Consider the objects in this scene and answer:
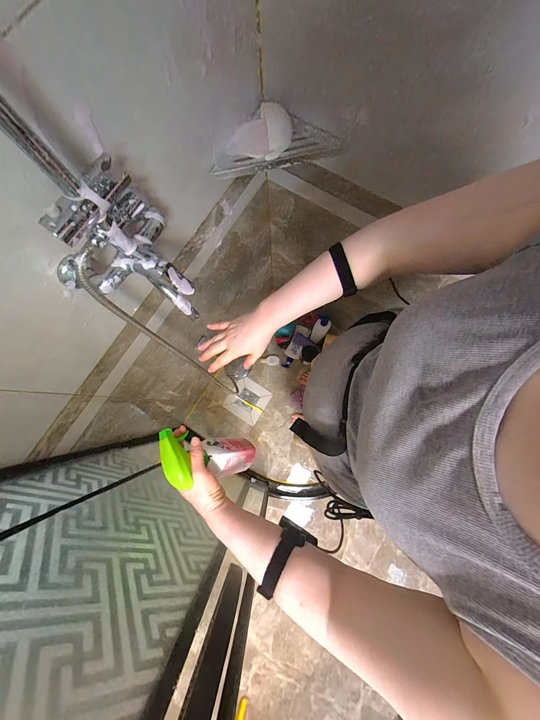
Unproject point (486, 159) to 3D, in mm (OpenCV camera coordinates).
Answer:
(428, -398, 520)

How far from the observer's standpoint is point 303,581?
0.343m

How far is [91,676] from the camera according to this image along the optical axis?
0.328 m

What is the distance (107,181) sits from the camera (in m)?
0.326

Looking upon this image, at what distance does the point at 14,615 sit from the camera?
0.339 meters

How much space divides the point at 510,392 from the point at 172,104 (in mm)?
619

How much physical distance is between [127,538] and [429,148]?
1023 mm

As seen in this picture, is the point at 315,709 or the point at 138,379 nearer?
the point at 138,379

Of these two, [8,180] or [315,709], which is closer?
[8,180]

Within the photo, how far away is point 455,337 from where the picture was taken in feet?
0.768

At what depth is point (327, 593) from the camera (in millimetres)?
330

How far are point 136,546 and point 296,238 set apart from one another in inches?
42.99

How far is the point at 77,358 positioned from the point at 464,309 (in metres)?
0.672

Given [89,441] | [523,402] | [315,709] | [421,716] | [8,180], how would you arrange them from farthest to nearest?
[315,709], [89,441], [8,180], [421,716], [523,402]

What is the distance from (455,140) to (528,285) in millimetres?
504

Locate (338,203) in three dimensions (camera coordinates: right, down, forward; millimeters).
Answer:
(196, -450, 757)

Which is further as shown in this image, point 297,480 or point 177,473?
point 297,480

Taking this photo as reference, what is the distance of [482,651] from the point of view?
6.77 inches

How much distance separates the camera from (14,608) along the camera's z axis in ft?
1.135

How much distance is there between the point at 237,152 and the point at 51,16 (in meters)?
0.376

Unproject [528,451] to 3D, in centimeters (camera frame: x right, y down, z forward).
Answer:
(16.9, 6.0, 17.1)

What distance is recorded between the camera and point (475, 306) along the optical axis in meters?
0.228

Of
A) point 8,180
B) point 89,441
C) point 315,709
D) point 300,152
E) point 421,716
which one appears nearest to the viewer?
point 421,716
